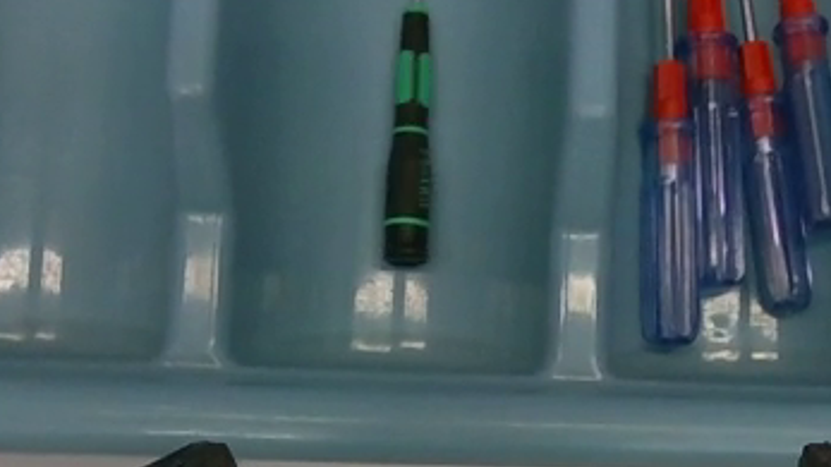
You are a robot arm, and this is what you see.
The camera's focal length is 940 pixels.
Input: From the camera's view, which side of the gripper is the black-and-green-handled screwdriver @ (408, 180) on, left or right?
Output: left
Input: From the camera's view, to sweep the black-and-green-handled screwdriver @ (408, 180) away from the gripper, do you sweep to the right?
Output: no
